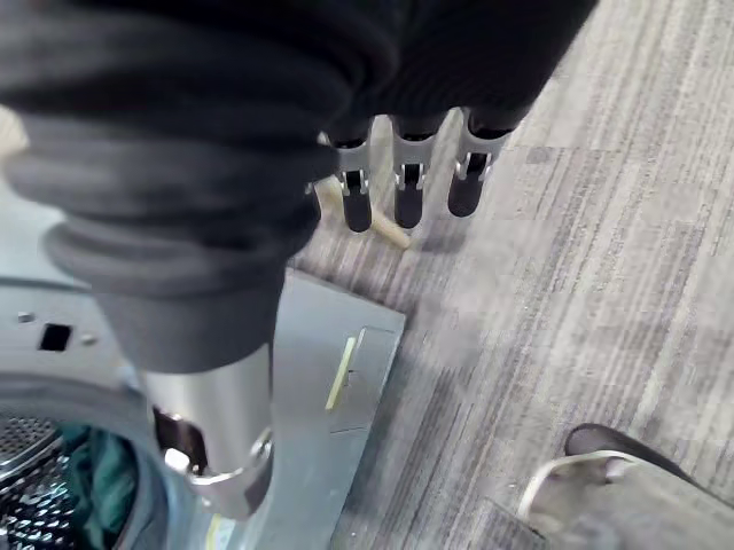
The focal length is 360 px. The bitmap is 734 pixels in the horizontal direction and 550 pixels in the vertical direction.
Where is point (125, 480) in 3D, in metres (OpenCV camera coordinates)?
(-0.238, 0.200, 0.385)

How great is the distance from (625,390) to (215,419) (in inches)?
20.36

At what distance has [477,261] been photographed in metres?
0.55

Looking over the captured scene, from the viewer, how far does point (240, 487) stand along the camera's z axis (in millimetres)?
81

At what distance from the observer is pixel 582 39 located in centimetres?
54.3

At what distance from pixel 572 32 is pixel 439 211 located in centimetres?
54.9

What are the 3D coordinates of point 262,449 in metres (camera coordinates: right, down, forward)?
(-0.020, 0.035, 0.081)

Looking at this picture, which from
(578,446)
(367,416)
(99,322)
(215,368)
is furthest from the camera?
(367,416)

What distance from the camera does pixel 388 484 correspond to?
0.54 metres

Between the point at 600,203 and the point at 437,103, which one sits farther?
the point at 600,203

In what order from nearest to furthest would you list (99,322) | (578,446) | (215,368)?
(215,368) → (99,322) → (578,446)

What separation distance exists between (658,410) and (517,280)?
21.7 cm

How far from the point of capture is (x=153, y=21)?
0.122 feet

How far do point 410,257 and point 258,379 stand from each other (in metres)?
0.55

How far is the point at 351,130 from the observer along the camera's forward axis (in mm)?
126

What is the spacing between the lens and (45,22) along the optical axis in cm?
3.6

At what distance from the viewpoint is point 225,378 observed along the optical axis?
68mm

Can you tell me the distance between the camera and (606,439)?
41.2cm

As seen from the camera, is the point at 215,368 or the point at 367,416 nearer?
the point at 215,368

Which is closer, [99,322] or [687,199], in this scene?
[99,322]

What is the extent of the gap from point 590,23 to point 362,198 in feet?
2.02

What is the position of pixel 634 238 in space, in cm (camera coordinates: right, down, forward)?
(36.1, -6.8, 46.0)

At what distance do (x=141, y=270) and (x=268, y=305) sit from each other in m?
0.02
